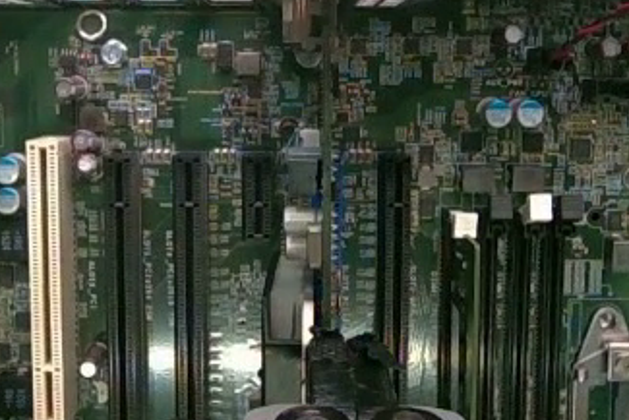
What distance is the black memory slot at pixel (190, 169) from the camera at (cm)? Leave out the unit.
23.2
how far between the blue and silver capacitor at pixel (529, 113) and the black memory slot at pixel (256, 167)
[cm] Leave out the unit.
8.4
